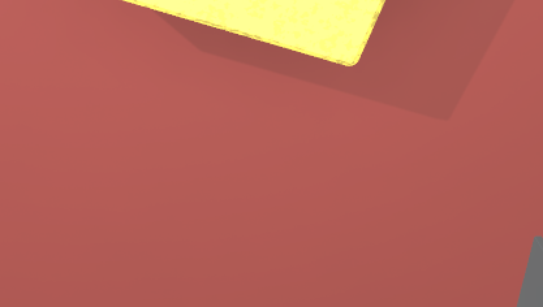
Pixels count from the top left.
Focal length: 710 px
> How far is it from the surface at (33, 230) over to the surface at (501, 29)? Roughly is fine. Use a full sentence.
As the crow flies, the surface at (33, 230) to the surface at (501, 29) is 0.19m.
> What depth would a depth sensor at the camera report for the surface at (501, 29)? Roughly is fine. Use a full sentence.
Measured from the camera, the surface at (501, 29) is 0.24m away.
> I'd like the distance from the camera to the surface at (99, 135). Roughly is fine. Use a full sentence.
Measured from the camera, the surface at (99, 135) is 0.25m away.
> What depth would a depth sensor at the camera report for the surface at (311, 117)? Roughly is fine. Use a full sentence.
From where the picture was taken, the surface at (311, 117) is about 0.25m away.
